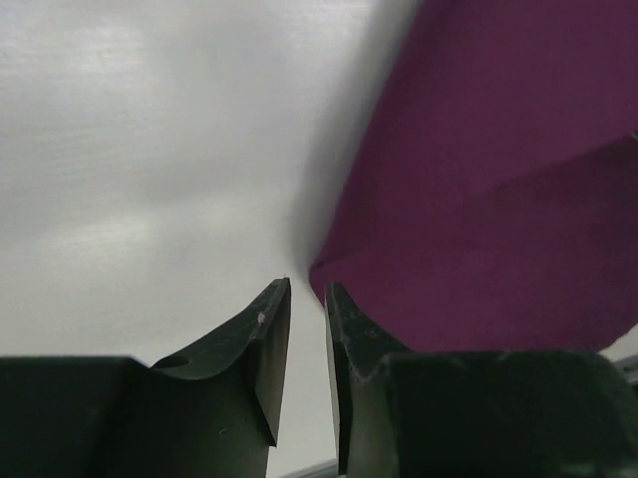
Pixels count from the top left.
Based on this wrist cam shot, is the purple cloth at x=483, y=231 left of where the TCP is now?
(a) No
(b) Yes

a

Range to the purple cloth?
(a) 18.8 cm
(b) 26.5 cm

b

